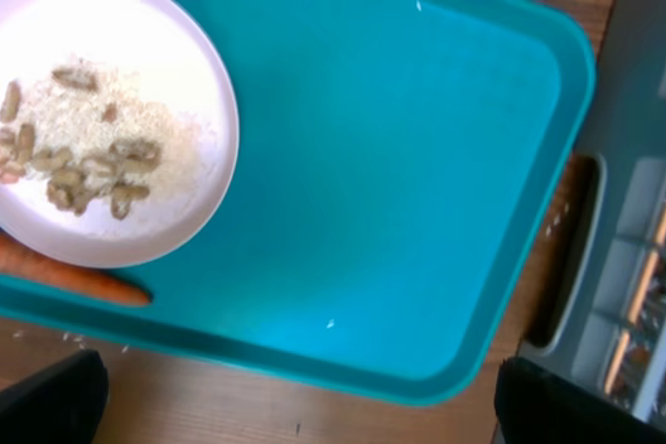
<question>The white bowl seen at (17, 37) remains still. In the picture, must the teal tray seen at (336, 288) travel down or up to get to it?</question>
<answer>up</answer>
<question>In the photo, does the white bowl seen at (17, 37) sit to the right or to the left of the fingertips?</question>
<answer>left</answer>
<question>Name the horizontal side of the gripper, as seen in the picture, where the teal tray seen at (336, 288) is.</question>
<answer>right</answer>
